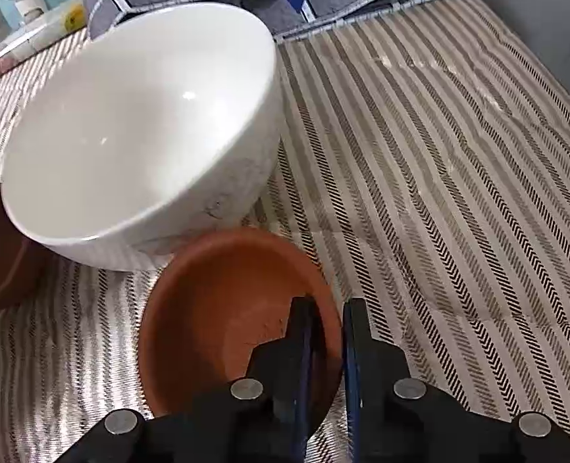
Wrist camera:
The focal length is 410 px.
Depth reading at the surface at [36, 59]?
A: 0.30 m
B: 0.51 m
A
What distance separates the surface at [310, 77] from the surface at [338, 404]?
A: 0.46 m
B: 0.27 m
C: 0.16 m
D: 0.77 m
C
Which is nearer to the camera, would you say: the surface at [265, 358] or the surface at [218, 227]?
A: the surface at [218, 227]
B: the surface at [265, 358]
B
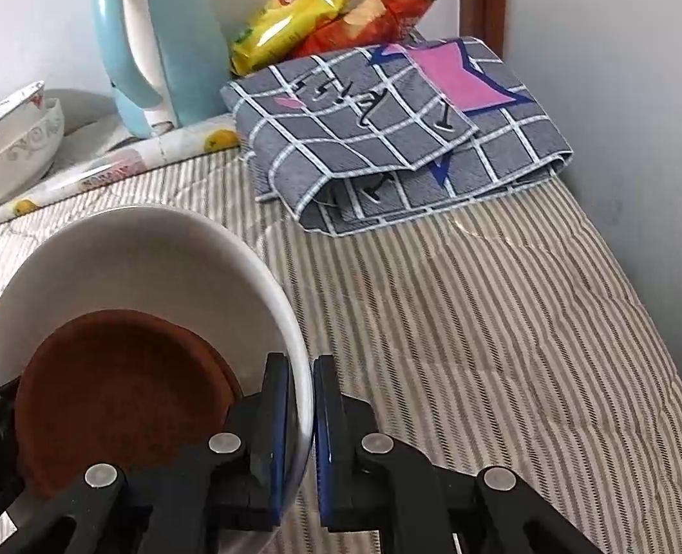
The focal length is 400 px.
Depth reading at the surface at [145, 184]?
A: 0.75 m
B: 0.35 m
B
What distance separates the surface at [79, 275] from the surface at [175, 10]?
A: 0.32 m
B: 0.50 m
A
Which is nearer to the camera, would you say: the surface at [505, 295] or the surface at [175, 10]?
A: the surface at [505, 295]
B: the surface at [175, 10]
A
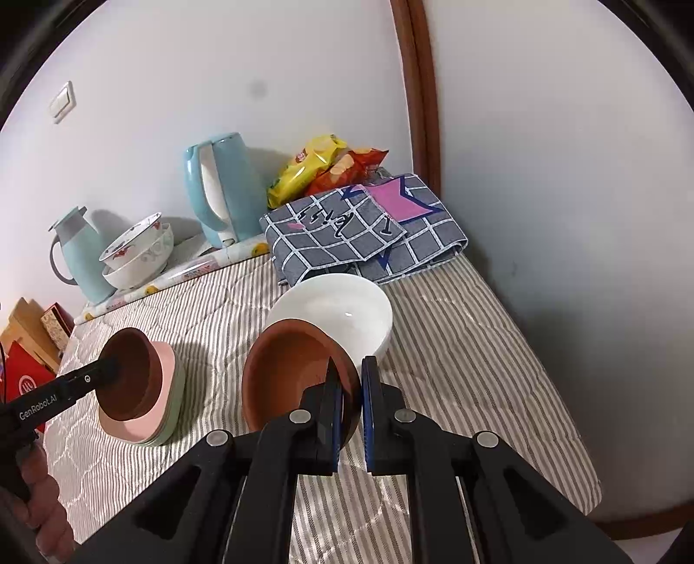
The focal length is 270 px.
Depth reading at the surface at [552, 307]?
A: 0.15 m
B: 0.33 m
B
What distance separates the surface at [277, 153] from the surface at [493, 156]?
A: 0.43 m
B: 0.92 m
A
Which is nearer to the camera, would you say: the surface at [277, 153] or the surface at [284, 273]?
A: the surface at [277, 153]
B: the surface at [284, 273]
B
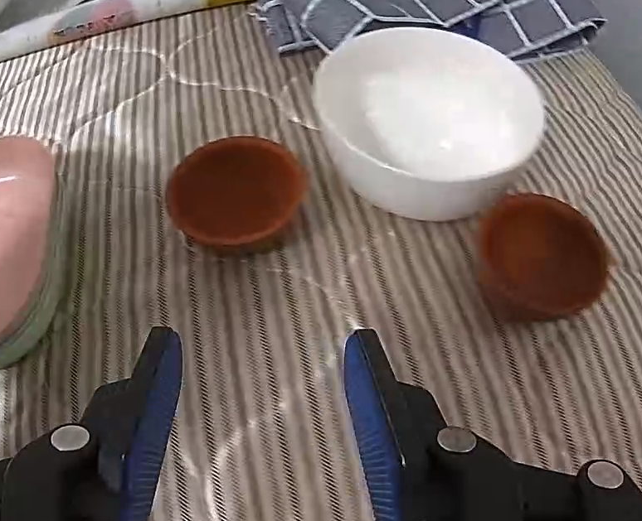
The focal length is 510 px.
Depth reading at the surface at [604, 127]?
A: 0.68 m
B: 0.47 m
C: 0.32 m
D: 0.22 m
C
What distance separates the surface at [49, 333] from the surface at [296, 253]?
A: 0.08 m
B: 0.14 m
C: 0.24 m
B
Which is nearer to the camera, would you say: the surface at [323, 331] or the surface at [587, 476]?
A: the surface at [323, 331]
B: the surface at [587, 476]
B
